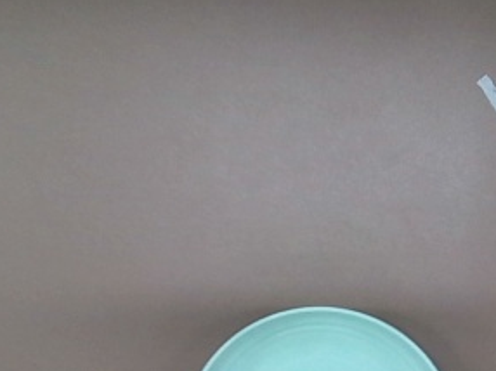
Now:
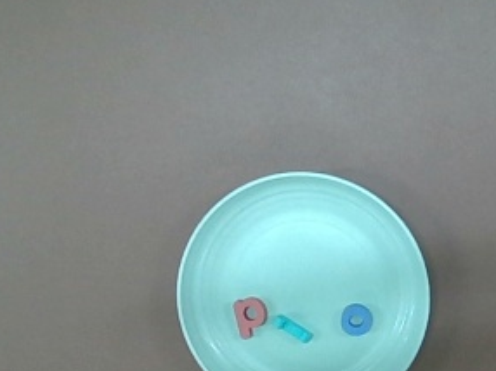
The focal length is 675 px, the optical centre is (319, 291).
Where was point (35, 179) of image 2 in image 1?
[55, 253]
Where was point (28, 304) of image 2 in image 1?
out of view
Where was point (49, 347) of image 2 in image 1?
out of view
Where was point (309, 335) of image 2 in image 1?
out of view
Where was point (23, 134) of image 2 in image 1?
[53, 204]
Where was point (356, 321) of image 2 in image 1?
out of view
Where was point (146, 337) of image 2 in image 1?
out of view
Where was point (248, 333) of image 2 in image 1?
out of view
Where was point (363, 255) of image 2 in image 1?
out of view
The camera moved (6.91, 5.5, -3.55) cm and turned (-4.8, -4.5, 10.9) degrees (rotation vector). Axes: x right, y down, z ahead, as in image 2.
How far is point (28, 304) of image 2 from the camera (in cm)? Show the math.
Same point in image 1: out of view, so can't triangulate
Depth by eye: about 56.7 cm
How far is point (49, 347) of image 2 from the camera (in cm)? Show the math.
Same point in image 1: out of view, so can't triangulate
Depth by eye: about 57.3 cm
